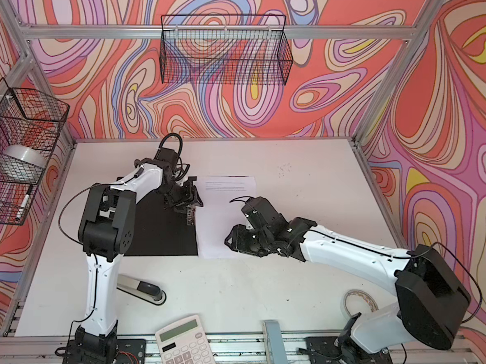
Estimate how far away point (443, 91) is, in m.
0.835
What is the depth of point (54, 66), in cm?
101.6
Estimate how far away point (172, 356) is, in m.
0.728
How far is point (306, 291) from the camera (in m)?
0.846
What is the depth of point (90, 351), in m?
0.650
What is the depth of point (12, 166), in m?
0.724
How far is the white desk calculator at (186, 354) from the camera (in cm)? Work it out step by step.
True size ≈ 11.7 cm
Opposite edges: (162, 362), (209, 347)
Size in the image = sqrt((209 - 162)^2 + (362 - 347)^2) = 49 px
Focal length ≈ 300 px
Depth = focal length * true size / size in the image = 300 * 11.7 / 49 = 71.6 cm
